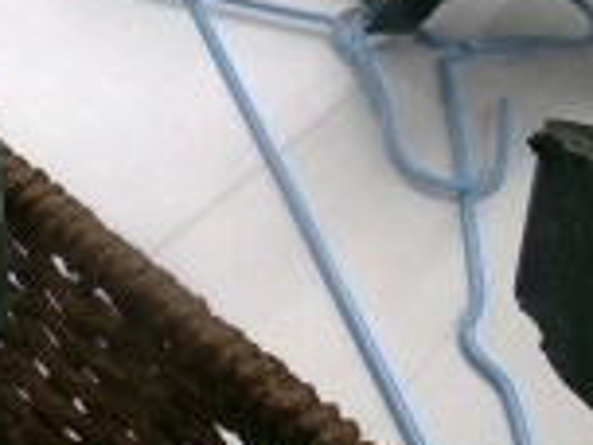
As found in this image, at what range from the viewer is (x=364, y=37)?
38.2 centimetres

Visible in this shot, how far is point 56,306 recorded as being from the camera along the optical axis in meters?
0.159

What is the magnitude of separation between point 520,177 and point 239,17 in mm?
137

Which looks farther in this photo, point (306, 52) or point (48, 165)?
point (306, 52)

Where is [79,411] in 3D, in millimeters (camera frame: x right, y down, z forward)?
(-45, 39, 170)

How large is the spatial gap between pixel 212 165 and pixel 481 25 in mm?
167

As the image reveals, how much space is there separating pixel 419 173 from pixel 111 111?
0.121m

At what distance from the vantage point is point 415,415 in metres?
0.268

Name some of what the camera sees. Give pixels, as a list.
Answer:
- crossed hangers (302, 204)

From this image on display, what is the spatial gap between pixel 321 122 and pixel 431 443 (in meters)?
0.138

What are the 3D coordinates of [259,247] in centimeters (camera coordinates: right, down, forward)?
(-1.4, 0.9, 29.7)

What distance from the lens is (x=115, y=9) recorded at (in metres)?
0.360

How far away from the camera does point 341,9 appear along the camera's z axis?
395 mm

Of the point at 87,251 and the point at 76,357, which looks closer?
the point at 87,251

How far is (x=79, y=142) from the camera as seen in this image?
308 mm

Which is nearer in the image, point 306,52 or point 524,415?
point 524,415

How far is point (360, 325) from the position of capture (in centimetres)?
28.3

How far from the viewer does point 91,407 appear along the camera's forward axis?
16.6 cm
